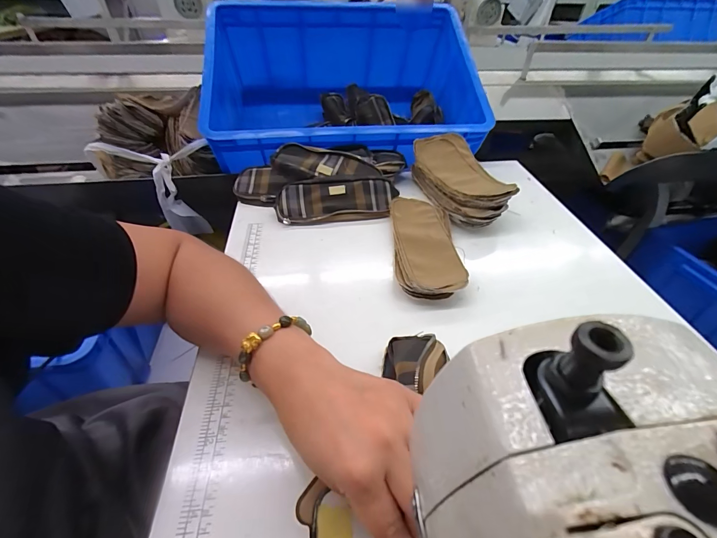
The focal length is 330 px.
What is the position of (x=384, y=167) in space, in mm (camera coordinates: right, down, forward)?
(45, -173, 557)

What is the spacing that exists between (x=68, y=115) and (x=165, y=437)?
82.7 cm

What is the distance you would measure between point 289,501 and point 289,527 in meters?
0.016

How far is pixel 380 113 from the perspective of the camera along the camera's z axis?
2.362 ft

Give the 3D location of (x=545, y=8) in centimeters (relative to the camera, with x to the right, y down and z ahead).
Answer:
(89.1, -124.5, 156.1)

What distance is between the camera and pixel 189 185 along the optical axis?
0.605m

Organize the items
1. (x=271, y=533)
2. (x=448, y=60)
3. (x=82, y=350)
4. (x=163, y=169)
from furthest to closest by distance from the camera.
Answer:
(x=448, y=60) > (x=163, y=169) > (x=82, y=350) > (x=271, y=533)

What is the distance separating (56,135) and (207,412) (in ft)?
2.966

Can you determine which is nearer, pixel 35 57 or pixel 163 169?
pixel 163 169

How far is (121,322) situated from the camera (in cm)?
31.0

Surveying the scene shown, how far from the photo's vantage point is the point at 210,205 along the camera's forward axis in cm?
63.0

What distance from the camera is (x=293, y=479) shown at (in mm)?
256

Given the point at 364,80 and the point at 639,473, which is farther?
the point at 364,80

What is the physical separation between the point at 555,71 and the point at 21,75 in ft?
4.533

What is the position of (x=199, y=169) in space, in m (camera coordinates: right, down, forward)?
(-0.303, -0.189, 0.624)

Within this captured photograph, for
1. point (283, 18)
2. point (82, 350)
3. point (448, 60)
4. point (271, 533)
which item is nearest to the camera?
point (271, 533)

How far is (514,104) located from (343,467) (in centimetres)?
102.9

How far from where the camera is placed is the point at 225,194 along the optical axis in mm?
625

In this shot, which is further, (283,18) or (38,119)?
(38,119)

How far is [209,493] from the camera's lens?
24.7 centimetres

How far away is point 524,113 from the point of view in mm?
899

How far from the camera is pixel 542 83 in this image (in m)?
0.932

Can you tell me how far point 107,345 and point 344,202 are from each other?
46.8 cm
